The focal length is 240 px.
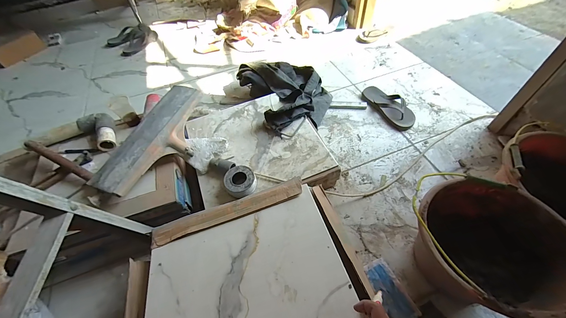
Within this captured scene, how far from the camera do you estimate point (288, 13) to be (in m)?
1.446

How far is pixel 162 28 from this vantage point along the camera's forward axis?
1.656 meters

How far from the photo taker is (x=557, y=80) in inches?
27.77

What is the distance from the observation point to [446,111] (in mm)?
991

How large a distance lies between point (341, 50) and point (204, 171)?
1062 millimetres

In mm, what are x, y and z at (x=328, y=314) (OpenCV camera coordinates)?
(82, 281, 430)

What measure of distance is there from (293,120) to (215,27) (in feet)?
3.701

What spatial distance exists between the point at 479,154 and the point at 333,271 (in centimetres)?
74.4

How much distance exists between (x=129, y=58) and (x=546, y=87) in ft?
6.264

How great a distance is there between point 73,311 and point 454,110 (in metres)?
1.462

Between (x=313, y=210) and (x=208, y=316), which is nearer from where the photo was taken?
(x=208, y=316)

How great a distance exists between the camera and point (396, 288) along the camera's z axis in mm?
609

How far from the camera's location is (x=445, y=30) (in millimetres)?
1565

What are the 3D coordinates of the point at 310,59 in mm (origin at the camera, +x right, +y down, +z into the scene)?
(155, -556, 1324)

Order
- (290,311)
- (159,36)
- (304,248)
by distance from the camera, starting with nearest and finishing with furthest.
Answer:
(290,311)
(304,248)
(159,36)

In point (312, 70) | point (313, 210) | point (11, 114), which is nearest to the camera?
point (313, 210)

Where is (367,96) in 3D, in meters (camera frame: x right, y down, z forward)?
(0.369, -0.274, 1.041)

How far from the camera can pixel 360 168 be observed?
2.748 ft

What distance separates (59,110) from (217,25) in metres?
0.993

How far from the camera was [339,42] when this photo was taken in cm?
139.6

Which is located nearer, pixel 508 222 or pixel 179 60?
pixel 508 222

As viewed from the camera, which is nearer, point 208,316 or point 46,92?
point 208,316

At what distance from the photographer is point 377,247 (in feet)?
2.207
